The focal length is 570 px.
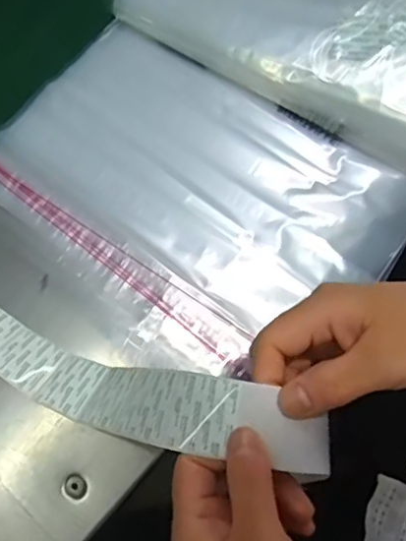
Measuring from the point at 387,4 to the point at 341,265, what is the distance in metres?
0.20

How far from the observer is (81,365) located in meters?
0.37

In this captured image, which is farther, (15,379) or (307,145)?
(307,145)

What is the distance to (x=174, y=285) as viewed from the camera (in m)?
0.39

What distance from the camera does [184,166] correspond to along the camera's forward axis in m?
0.43

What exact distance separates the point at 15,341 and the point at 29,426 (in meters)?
0.06

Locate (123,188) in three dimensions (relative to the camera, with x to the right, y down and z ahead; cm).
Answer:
(-6.0, -6.1, 42.2)

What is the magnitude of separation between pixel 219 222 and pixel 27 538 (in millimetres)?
240

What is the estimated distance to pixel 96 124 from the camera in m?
0.44

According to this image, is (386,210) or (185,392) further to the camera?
(386,210)

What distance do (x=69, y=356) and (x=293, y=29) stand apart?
292 millimetres

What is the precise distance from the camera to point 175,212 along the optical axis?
1.352ft

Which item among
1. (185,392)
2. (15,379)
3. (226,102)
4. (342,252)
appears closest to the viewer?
(185,392)

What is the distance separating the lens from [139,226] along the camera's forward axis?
408 millimetres

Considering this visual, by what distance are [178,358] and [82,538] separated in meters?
0.12

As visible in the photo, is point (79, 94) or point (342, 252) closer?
point (342, 252)

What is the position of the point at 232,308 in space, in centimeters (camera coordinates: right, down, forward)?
(2.0, 2.5, 38.2)

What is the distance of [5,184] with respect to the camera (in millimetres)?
423

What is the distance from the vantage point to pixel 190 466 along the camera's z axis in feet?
0.93

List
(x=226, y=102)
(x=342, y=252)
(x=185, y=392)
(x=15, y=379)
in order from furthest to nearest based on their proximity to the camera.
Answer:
1. (x=226, y=102)
2. (x=342, y=252)
3. (x=15, y=379)
4. (x=185, y=392)

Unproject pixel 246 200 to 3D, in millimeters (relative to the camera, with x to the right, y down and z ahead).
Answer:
(32, -52, 419)

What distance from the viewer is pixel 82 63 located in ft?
1.53

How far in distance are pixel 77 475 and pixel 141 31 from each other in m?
0.34
